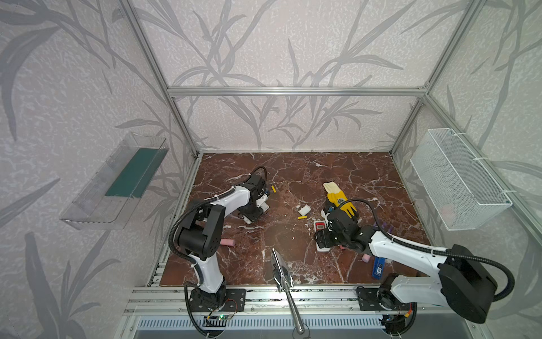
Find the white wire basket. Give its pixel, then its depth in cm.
(451, 190), 81.8 cm
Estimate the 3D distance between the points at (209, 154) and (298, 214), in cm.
66.1
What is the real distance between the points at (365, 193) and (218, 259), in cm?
76.1
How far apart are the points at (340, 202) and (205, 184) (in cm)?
70.3
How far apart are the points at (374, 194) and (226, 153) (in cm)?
86.7
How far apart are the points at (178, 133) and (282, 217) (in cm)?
71.6
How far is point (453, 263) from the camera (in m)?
0.475
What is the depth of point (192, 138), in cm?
120.2
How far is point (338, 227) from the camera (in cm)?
68.5
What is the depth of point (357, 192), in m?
1.070
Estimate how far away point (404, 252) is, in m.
0.517
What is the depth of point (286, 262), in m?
0.848
